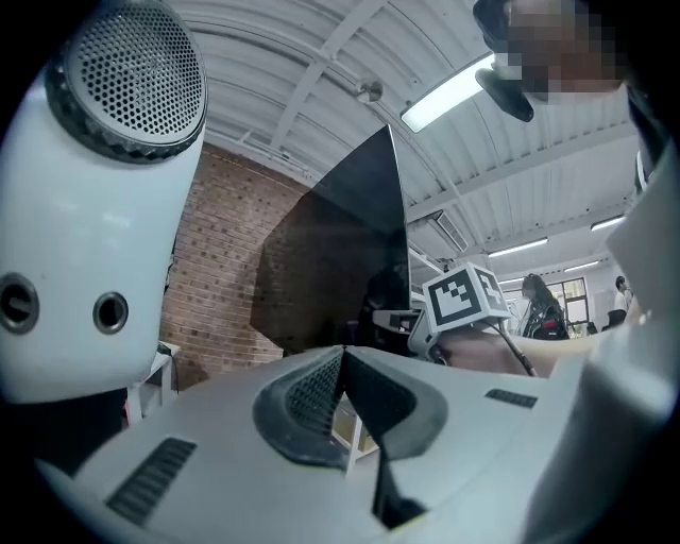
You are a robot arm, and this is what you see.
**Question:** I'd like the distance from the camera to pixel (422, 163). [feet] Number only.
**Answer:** 5.0

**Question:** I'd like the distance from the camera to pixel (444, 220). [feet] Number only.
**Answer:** 6.5

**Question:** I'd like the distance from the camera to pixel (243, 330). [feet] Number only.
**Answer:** 3.6

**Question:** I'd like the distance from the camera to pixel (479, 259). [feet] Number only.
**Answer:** 10.4

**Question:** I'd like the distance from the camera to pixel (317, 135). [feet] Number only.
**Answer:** 4.6

